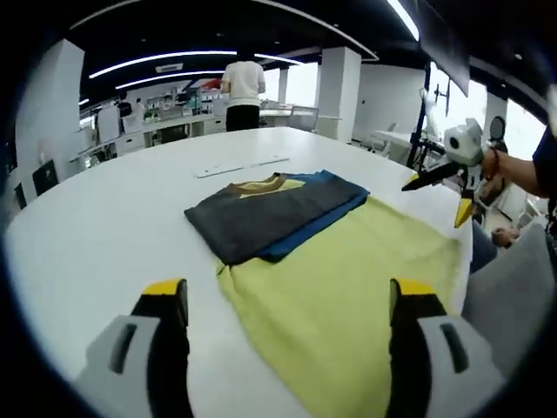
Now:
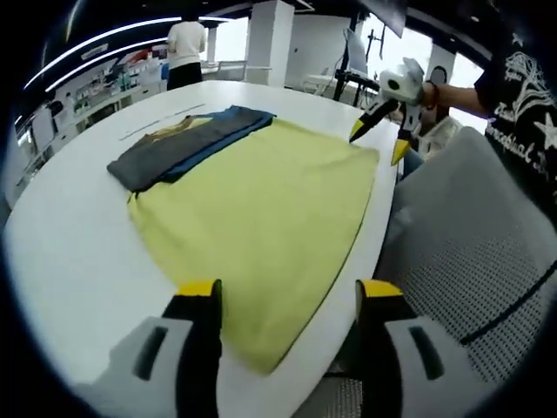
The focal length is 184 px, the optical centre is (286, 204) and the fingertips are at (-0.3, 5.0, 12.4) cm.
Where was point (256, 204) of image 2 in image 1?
[362, 303]
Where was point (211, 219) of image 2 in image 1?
[320, 316]
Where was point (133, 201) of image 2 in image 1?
[227, 276]
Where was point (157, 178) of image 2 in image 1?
[254, 254]
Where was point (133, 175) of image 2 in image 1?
[223, 239]
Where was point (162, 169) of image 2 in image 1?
[259, 243]
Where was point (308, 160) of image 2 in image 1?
[404, 254]
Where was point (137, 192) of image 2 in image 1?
[231, 264]
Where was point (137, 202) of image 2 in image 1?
[233, 280]
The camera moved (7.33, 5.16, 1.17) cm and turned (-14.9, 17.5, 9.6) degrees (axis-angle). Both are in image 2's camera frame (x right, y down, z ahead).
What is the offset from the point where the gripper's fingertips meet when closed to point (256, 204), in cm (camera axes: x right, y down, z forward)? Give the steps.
Match in image 1: (362, 303)
Lens distortion: too large to triangulate
Depth by eye ≈ 19.8 cm
Right of the camera = (x − centre x) × depth / focal length = (256 − 286) × 19.8 / 184 = -3.2 cm
Down from the camera = (y − centre y) × depth / focal length = (204 − 204) × 19.8 / 184 = 0.0 cm
From the fingertips = (right, down, depth) − fingertips = (-3.2, 0.0, 19.8) − (-0.3, 5.0, 12.4) = (-2.9, -5.0, 7.4) cm
Between the fingers? no
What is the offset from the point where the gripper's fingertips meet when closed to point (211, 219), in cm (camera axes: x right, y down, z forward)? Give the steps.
Match in image 1: (320, 316)
Lens distortion: too large to triangulate
Depth by eye ≈ 17.6 cm
Right of the camera ≈ -7.7 cm
Down from the camera ≈ 1.5 cm
From the fingertips = (right, down, depth) − fingertips = (-7.7, 1.5, 17.6) − (-0.3, 5.0, 12.4) = (-7.4, -3.5, 5.2) cm
Between the fingers? no
